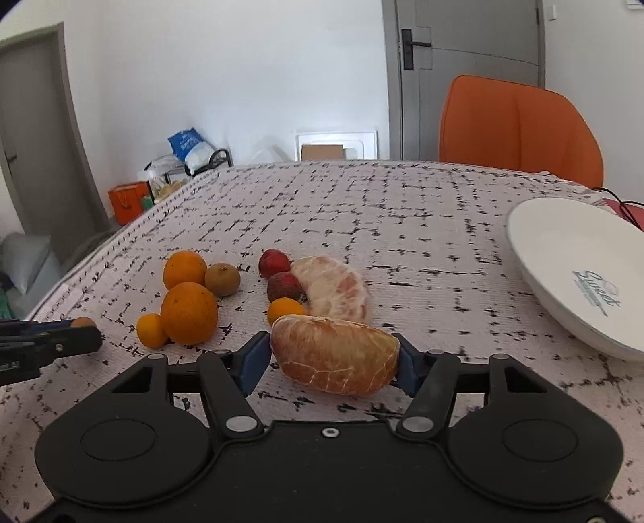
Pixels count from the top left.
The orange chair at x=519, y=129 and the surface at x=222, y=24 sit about 1712 mm from each other.
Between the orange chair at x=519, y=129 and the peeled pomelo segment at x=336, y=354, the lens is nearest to the peeled pomelo segment.
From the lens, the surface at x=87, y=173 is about 1843 mm away.
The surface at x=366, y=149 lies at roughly 1593 mm from the camera.
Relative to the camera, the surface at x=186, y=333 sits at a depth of 171 mm.
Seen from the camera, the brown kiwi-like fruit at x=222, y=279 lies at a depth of 215 mm.
